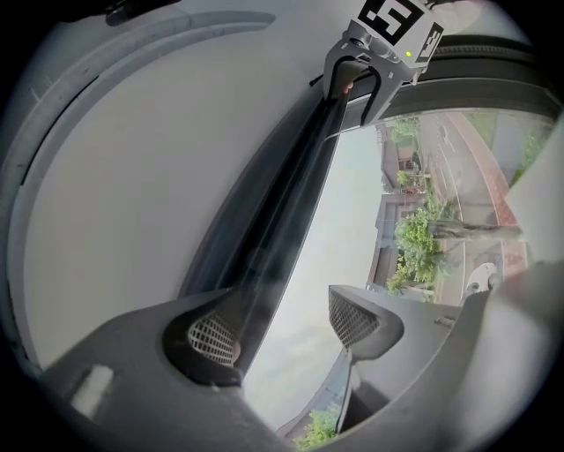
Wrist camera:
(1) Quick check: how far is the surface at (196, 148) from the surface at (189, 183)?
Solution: 51 millimetres
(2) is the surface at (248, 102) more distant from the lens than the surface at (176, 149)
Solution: yes
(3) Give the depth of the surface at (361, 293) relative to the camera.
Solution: 77 millimetres
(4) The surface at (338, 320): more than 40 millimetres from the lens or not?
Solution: yes
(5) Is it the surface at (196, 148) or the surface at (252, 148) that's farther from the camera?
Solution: the surface at (252, 148)
